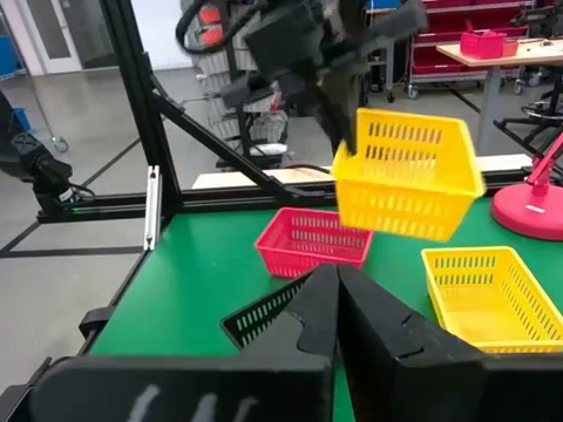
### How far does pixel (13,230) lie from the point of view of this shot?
It's 104.0 in away.

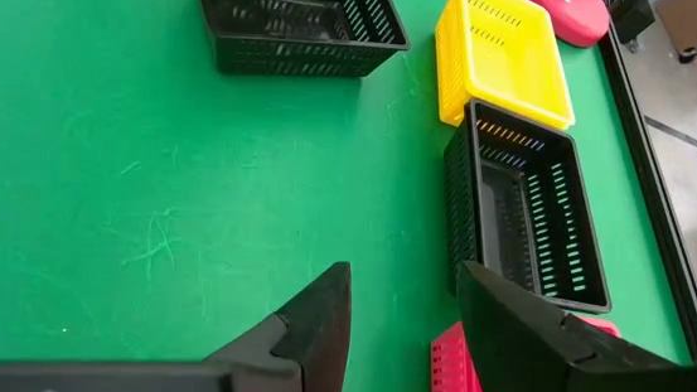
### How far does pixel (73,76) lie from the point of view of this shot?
It's 10.2 in away.

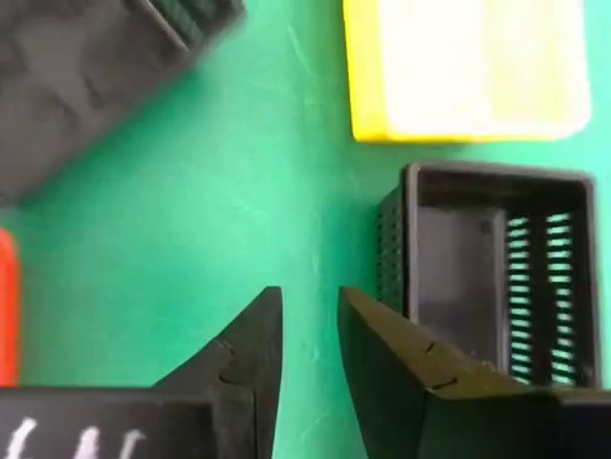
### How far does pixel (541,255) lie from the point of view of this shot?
It's 9.5 in away.

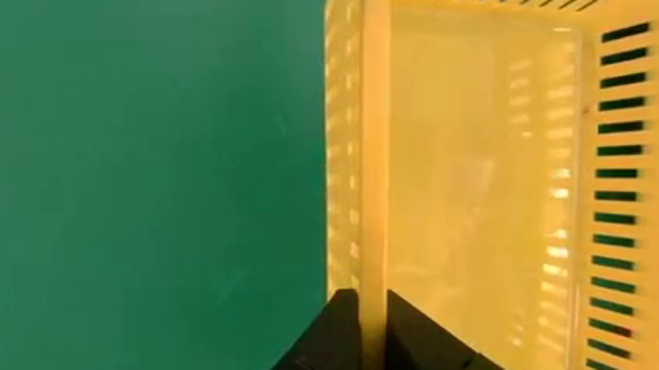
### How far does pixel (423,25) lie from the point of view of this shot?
It's 6.9 in away.

